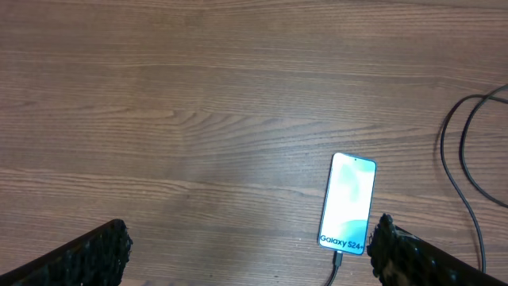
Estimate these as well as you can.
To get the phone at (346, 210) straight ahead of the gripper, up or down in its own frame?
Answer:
down
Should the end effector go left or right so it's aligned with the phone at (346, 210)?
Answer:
right
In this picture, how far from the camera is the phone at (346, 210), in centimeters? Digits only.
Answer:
42.9
